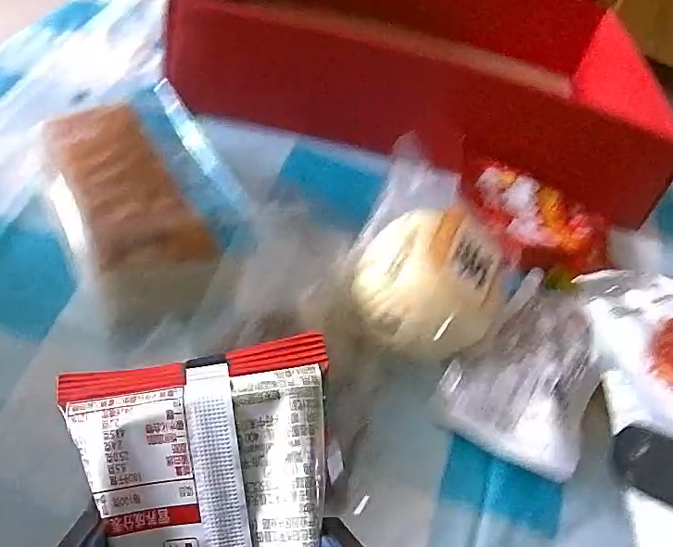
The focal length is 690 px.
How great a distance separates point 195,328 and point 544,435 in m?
0.141

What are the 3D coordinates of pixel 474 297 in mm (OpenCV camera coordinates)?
(54, 8, 267)

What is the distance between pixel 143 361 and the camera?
0.849ft

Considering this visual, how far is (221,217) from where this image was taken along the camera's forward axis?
0.888 ft

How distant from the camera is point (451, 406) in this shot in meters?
0.275

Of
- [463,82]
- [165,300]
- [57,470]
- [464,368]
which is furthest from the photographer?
[463,82]

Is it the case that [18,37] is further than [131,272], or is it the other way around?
[18,37]

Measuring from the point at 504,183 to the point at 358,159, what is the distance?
3.12 inches

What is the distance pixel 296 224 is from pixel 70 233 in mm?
91

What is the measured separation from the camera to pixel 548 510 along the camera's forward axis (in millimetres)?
262

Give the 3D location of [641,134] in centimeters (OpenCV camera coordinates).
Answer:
(16.5, -7.8, 34.4)

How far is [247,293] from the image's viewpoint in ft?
0.821

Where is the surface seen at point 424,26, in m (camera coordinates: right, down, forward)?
(0.070, -0.185, 0.497)

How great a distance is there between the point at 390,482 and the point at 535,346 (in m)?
0.084

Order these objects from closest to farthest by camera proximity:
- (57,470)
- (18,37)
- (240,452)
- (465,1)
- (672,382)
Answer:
(240,452) → (672,382) → (57,470) → (18,37) → (465,1)

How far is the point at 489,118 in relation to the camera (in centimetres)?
35.1

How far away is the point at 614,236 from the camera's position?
38.6 centimetres

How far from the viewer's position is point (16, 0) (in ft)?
3.128

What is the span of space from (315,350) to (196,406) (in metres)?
0.028

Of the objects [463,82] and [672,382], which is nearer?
[672,382]

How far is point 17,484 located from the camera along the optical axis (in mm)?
218

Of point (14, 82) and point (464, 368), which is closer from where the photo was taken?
point (464, 368)

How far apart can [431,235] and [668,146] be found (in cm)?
17.6
